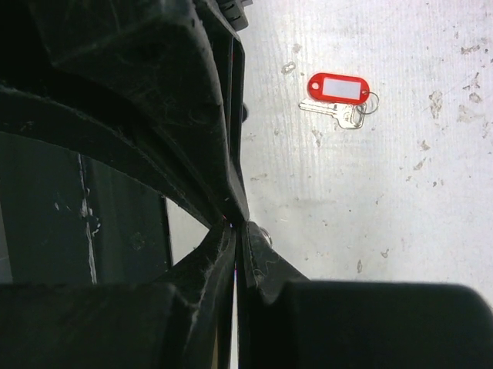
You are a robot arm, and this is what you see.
remaining gripper advance to the red-tagged key at pixel x=331, y=88?
Answer: 14.8 centimetres
Is the red-tagged key at pixel x=331, y=88 right of the gripper or left of it?
Answer: Right
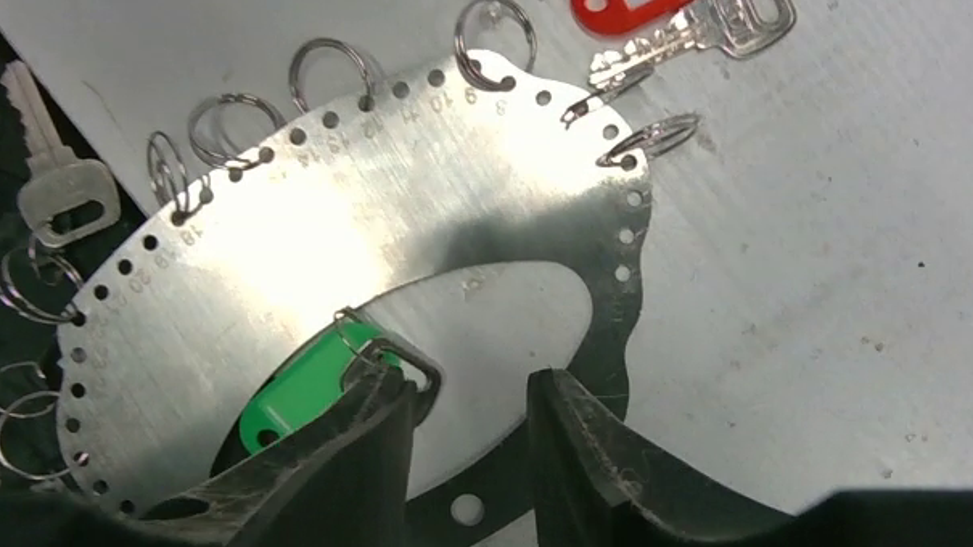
remaining gripper advance to the untagged silver key at pixel x=71, y=184?
Answer: 6.3 centimetres
Is the untagged silver key at pixel x=71, y=184 right of the gripper or left of it?
Answer: Left
